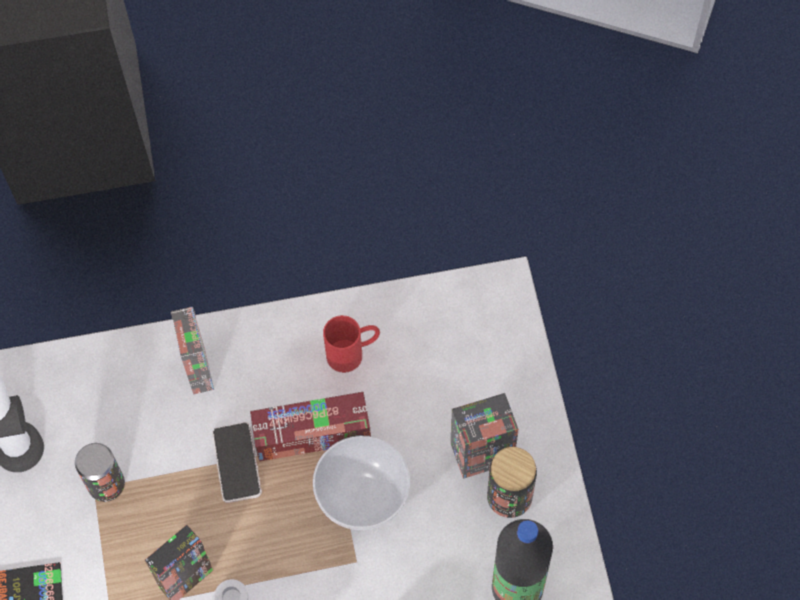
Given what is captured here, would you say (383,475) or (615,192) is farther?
(615,192)

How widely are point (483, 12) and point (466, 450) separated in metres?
1.92

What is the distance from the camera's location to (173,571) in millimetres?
2635

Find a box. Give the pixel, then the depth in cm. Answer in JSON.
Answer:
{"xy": [308, 425], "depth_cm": 281.3}

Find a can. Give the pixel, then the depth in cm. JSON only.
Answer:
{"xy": [99, 472], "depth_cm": 272.9}

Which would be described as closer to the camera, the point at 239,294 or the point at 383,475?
the point at 383,475

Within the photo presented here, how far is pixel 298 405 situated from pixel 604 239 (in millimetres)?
1433

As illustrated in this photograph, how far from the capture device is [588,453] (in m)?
3.80

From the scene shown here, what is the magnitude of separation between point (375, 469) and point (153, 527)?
0.39 m

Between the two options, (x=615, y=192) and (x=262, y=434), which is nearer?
(x=262, y=434)

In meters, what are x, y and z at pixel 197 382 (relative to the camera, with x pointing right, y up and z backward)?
(-0.356, -0.145, -2.877)

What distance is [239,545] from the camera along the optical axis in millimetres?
2797

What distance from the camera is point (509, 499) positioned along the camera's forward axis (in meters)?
2.72

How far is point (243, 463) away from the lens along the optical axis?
2.85 meters

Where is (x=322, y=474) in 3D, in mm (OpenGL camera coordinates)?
(-133, -299, -2809)

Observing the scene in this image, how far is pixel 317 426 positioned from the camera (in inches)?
110.72

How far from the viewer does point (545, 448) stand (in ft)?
9.40

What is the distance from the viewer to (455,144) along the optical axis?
417.2 cm

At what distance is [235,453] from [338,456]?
185mm
